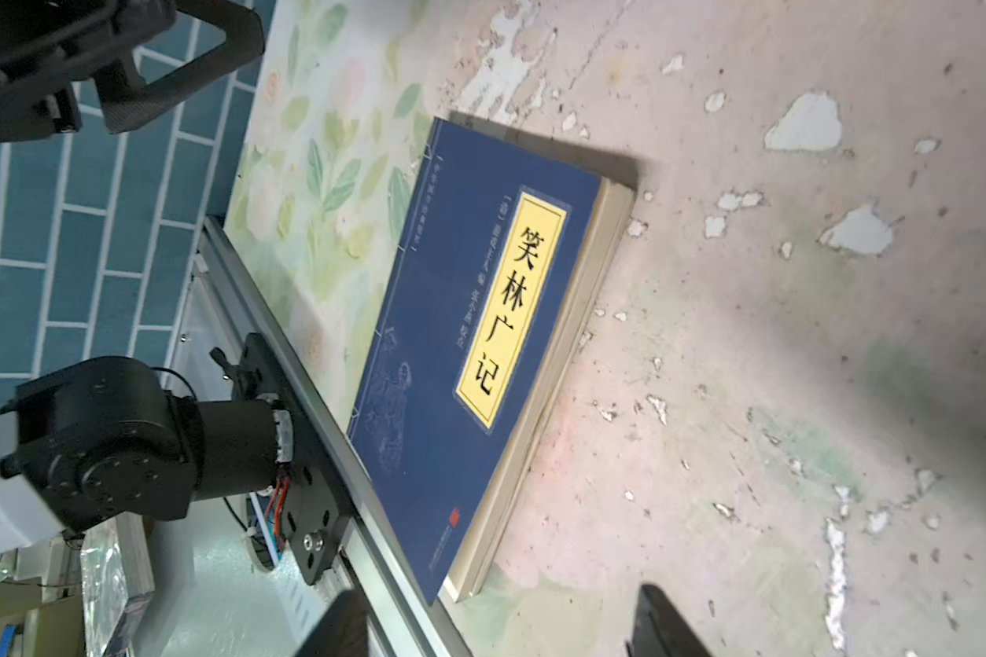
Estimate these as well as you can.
Quick one: fingertip distance to the book?
a) 0.298 m b) 0.211 m c) 0.150 m
Answer:
c) 0.150 m
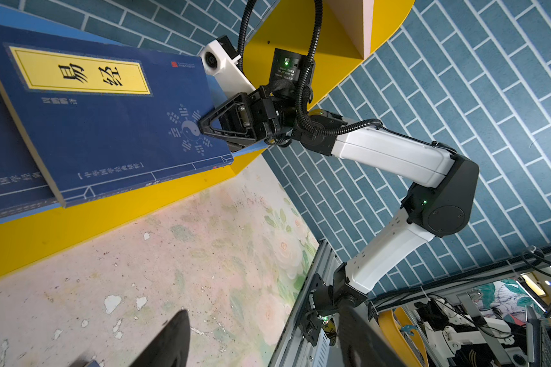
Quick one: fingertip distance to the top navy book?
a) 0.355 m b) 0.193 m c) 1.195 m d) 0.651 m
Answer:
b) 0.193 m
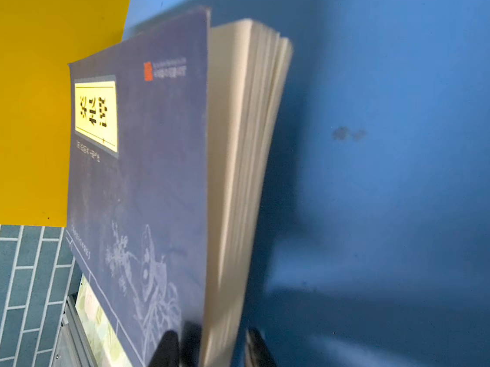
Quick one: fingertip distance to the blue board at (x=414, y=130)?
a) 0.084 m b) 0.049 m c) 0.028 m
Answer:
a) 0.084 m
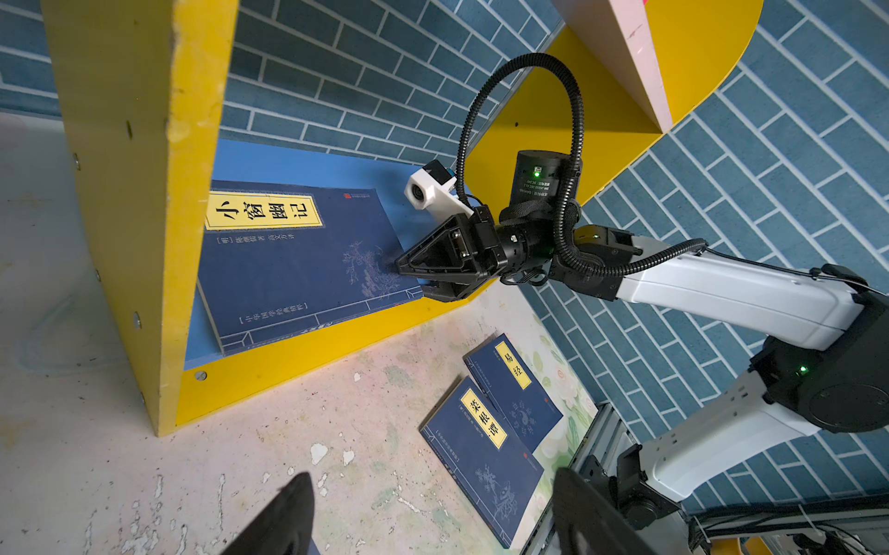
Quick one: fingertip distance to the navy book at (x=297, y=268)?
a) 0.354 m b) 0.206 m c) 0.608 m
Answer:
b) 0.206 m
